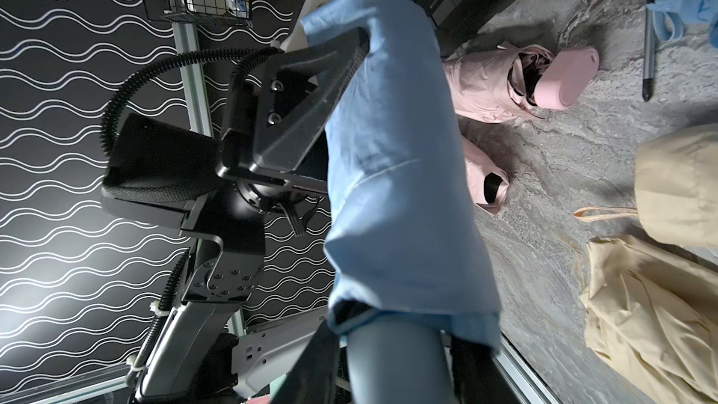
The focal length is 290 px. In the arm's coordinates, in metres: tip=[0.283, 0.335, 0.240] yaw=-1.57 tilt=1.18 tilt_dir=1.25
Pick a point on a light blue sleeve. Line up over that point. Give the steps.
Light blue sleeve: at (392, 171)
Going straight down, the gripper lands at: (698, 242)
Gap right in the picture ≈ -0.011 m
Gap up in the picture ≈ 0.050 m
Picture right, in the arm's axes = (cos(yaw), sin(yaw)) = (cos(-1.57), sin(-1.57)) = (0.001, -1.000)
Picture up, in the arm's axes = (-sin(yaw), cos(yaw)) = (1.000, 0.001)
Move = gap right × picture right + gap up × picture up = -0.011 × (0.001, -1.000) + 0.050 × (1.000, 0.001) = (0.050, 0.011) m
New position = tip + move = (0.283, 0.335) + (0.050, 0.011) = (0.333, 0.346) m
Distance to move = √(0.050² + 0.011²) = 0.051 m
Lined up before the move (within 0.02 m)? 0.051 ≥ 0.02, so no
